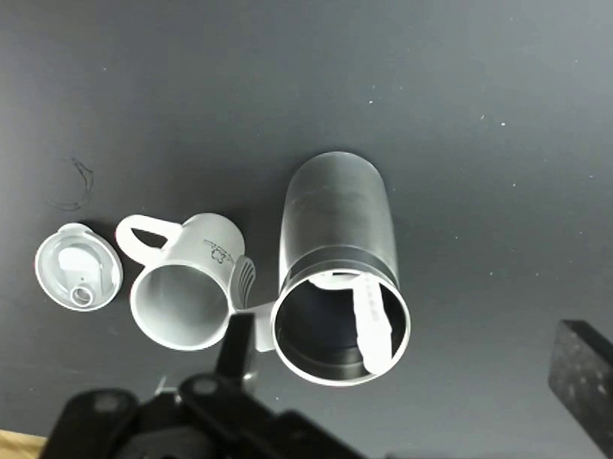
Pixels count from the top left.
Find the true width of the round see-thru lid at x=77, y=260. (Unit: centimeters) About 8.7 centimeters.
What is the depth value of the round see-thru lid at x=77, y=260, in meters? About 0.563 meters from the camera.
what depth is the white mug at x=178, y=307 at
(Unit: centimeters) The depth is 49.9 centimeters.
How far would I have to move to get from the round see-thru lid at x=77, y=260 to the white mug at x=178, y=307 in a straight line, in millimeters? Around 140 millimeters.
